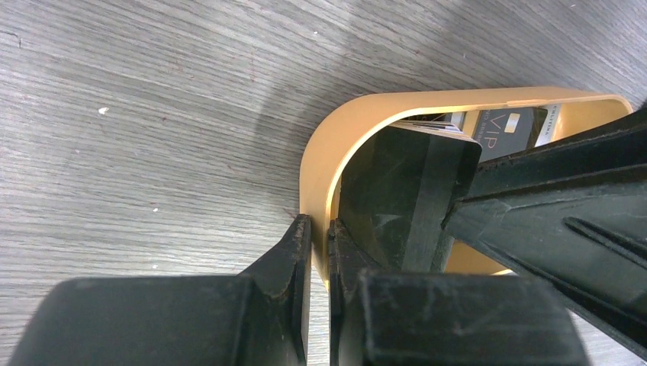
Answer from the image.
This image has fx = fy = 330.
Between point (129,72) and point (160,199), the one that comes first in depth is point (129,72).
Measured from the camera, point (535,208) is 4.0 inches away.
Ranking point (170,31) and point (391,258) by depth, the farther comes out as point (391,258).
Point (61,104) is at a depth of 4.6 inches.
